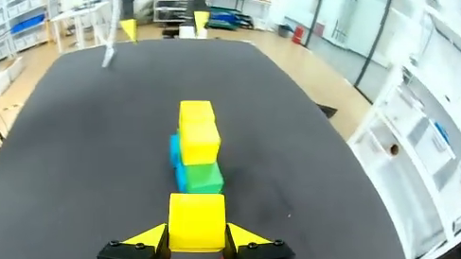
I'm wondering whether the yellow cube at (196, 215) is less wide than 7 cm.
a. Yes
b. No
a.
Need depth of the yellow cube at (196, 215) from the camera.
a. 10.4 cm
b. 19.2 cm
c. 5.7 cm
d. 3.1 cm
a.
